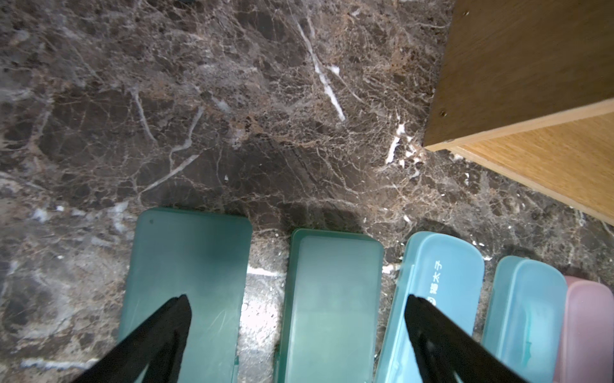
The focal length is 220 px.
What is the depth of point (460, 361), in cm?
6.7
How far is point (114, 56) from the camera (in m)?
0.151
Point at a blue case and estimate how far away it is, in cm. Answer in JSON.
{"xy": [442, 266], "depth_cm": 18.2}
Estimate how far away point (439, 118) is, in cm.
19.4
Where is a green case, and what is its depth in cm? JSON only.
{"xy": [190, 248], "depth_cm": 13.3}
